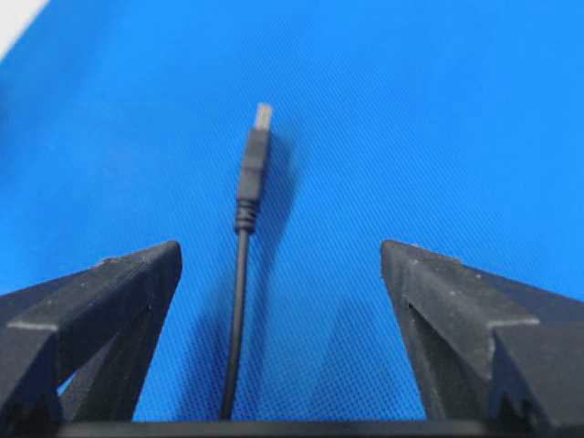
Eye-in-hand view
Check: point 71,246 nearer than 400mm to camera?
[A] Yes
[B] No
A

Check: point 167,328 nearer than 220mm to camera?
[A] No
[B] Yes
B

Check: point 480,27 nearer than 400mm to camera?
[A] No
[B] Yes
B

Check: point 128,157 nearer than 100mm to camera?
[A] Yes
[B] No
B

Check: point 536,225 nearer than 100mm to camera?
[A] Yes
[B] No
B

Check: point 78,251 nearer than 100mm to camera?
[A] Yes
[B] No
B

